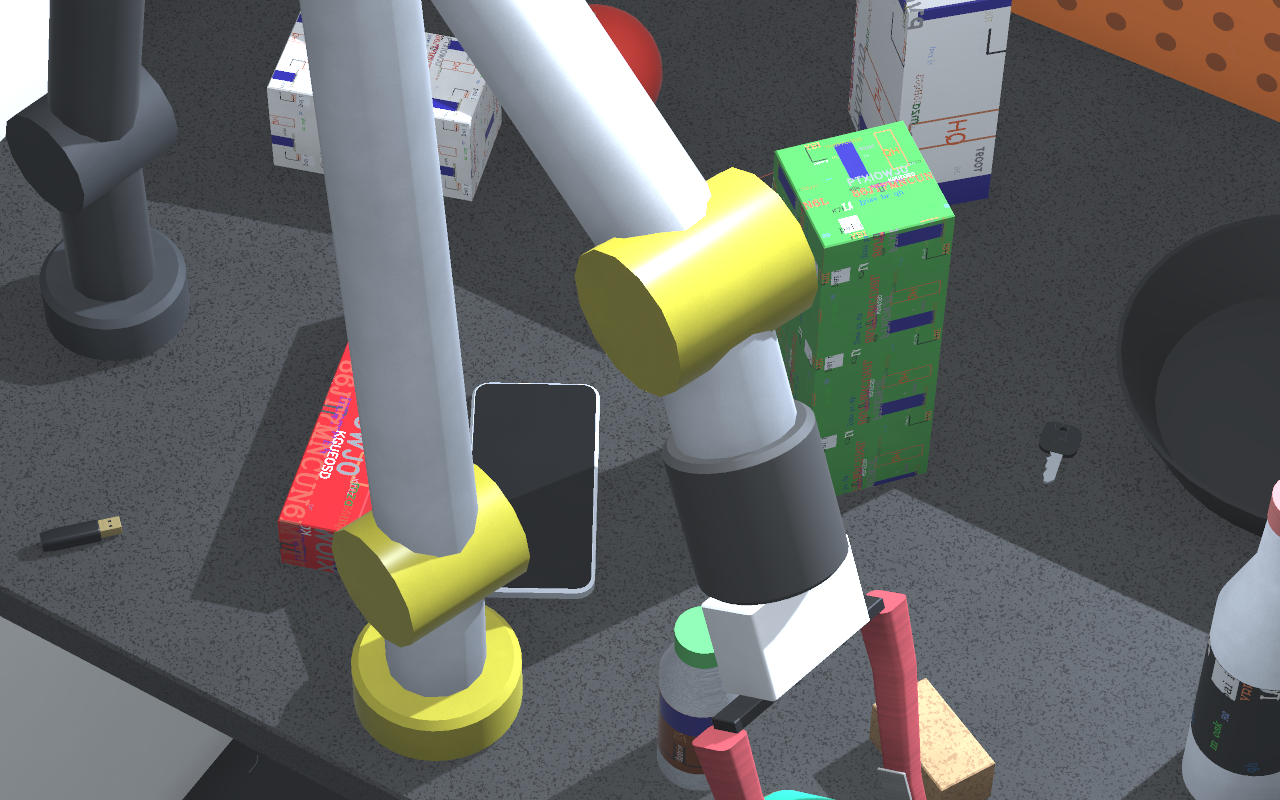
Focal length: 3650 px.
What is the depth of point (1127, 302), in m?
2.08
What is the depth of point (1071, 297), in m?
2.15
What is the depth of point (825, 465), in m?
1.55
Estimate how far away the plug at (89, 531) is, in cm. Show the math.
Actual span ~ 4.4 cm
Edges: (41, 542), (120, 525)
Apparent span = sqrt((120 - 41)**2 + (542 - 525)**2) = 81 px
Depth = focal length * actual span / apparent span = 3650 * 4.4 / 81 = 198.3 cm
